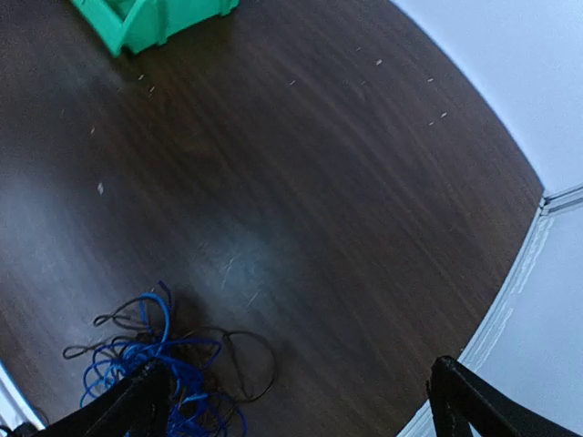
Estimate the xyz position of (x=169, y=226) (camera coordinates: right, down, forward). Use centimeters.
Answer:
(-10.5, 0.8, 24.5)

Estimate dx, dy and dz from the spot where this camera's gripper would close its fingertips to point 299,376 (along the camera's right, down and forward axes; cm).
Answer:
(0.1, 8.2, 14.9)

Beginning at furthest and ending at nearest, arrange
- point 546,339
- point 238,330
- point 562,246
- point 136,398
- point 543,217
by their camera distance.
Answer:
point 543,217 → point 562,246 → point 546,339 → point 238,330 → point 136,398

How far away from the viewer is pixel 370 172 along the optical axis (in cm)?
31.2

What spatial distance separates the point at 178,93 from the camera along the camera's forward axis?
0.277 meters

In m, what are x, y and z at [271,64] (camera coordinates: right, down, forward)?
(-0.027, -0.170, 0.315)

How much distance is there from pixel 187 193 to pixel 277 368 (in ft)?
0.550

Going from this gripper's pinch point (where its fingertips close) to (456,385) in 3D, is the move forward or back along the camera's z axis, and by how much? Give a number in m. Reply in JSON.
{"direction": "back", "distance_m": 0.018}

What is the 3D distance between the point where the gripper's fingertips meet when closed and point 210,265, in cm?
17.1

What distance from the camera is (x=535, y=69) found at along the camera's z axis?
1.122ft

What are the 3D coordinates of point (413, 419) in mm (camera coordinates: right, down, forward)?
(121, 210, 257)

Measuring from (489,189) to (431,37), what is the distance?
0.273m

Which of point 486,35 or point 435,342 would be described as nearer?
point 435,342

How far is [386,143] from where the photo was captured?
329 millimetres

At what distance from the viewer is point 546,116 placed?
1.221 feet

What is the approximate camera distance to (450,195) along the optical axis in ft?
1.108

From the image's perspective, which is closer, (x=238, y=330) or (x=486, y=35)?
(x=238, y=330)

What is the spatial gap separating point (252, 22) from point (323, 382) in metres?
0.401

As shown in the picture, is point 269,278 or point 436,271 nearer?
point 269,278

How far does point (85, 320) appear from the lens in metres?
0.204

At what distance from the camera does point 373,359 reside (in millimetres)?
263

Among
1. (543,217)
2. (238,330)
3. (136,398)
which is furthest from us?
(543,217)

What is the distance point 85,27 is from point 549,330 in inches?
26.31

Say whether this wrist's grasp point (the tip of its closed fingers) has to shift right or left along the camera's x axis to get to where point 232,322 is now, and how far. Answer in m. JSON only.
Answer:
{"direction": "left", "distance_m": 0.053}

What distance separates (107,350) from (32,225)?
131 millimetres

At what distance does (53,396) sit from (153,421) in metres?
0.208

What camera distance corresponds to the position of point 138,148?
9.95 inches
